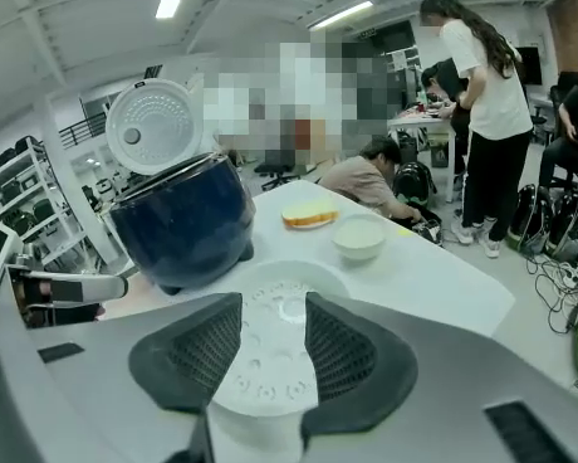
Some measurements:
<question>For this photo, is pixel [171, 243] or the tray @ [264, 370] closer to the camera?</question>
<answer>tray @ [264, 370]</answer>
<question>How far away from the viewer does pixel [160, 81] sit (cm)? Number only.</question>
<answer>33.5</answer>
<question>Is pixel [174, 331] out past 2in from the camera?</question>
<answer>Yes</answer>
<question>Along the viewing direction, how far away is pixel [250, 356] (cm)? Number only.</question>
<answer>22.7</answer>
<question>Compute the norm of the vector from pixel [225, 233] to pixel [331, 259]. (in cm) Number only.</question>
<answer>19.4</answer>
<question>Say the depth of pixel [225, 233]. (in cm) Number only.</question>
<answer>32.3</answer>
